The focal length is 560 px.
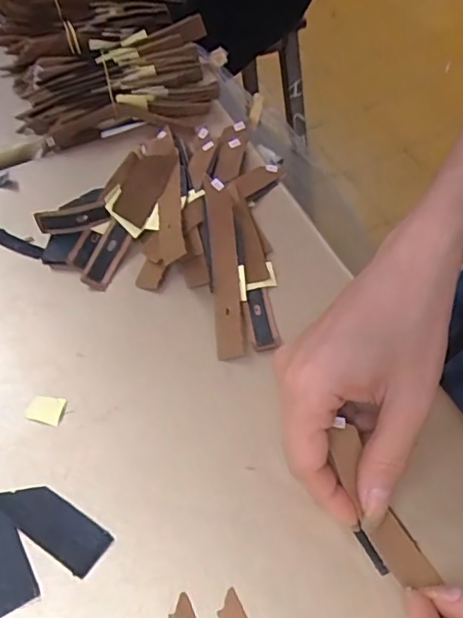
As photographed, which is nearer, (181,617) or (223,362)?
(181,617)

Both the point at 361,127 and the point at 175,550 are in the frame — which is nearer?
the point at 175,550

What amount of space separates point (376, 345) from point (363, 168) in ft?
4.462

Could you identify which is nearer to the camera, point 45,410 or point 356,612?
point 356,612

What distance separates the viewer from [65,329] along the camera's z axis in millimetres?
345

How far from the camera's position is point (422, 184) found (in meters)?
1.482

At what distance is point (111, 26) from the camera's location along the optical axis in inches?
18.64

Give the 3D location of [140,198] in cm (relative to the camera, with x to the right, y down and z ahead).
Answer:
(-6.0, -7.3, 38.1)

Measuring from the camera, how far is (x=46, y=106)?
43.9 centimetres

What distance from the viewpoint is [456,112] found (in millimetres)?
1700

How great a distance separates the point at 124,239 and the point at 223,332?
9.9 cm

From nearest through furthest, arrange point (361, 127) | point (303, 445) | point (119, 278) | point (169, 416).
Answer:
1. point (303, 445)
2. point (169, 416)
3. point (119, 278)
4. point (361, 127)

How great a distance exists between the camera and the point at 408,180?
148.9cm

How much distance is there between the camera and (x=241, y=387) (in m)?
0.319

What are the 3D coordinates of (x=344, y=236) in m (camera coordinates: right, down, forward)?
(0.276, -0.175, 1.369)

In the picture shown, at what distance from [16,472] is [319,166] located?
1325 millimetres

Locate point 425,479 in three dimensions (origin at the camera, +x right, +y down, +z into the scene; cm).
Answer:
(10.2, 8.9, 28.7)

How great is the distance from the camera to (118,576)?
26.1 centimetres

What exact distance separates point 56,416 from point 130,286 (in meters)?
0.096

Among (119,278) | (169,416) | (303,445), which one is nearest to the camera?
(303,445)

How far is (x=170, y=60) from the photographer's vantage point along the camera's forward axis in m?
0.449

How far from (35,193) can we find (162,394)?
7.73 inches

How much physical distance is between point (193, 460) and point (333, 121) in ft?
4.740
